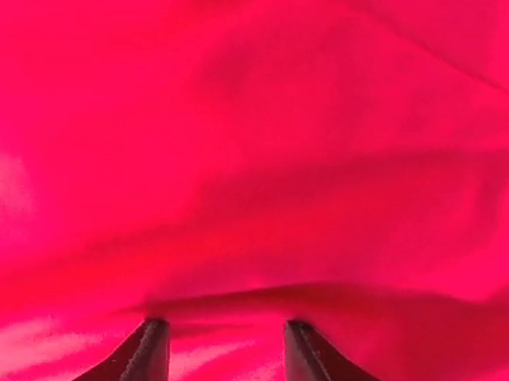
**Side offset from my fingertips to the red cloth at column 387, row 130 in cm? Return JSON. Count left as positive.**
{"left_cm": -3.4}

